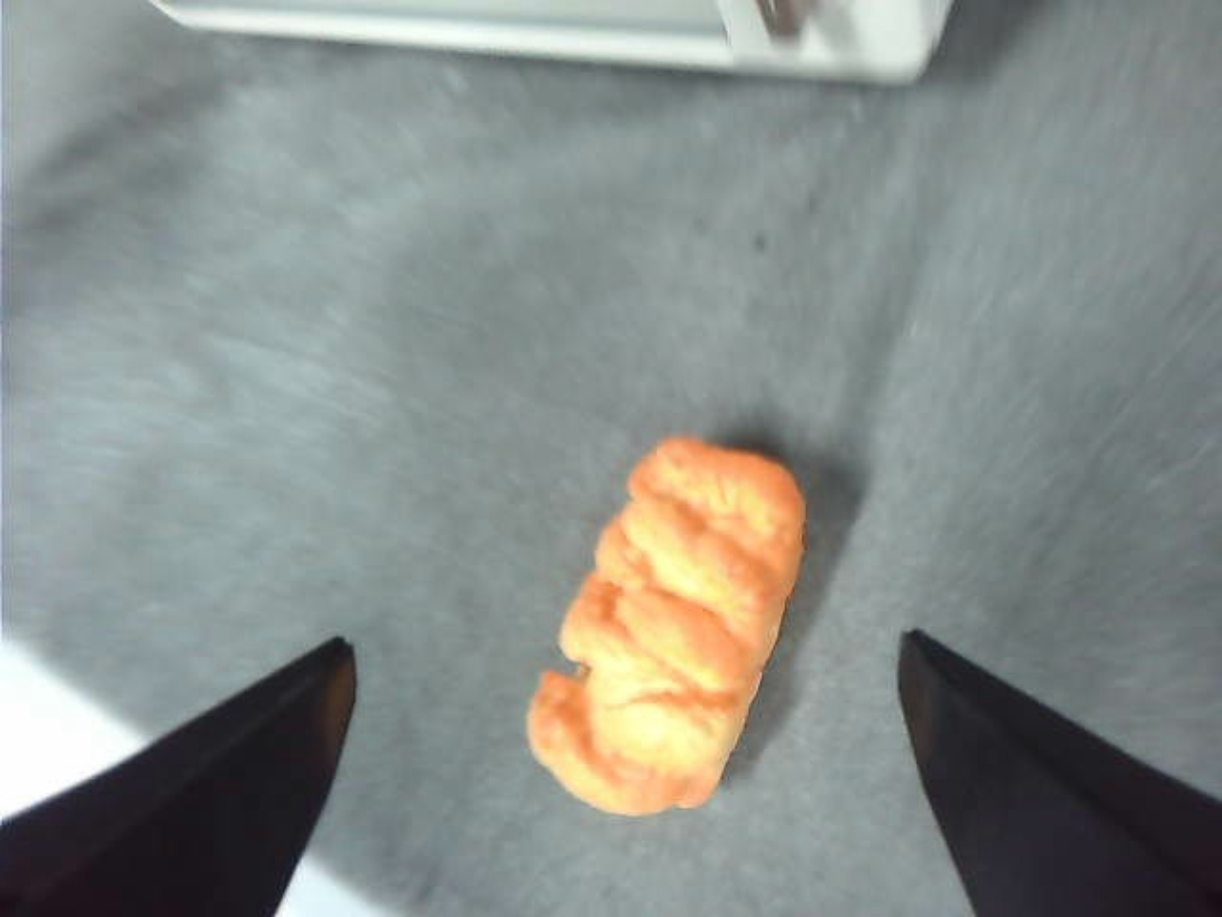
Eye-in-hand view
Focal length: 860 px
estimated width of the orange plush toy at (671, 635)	0.06 meters
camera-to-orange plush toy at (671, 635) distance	0.23 meters
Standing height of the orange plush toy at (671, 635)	0.04 meters
